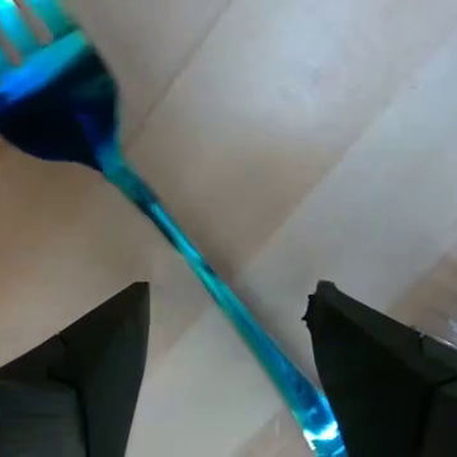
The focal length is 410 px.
According to the wrist camera, the blue fork sits relative to the claw's center line at 5.8 centimeters up.
Aligning the TCP with the blue fork requires a shift to the left.
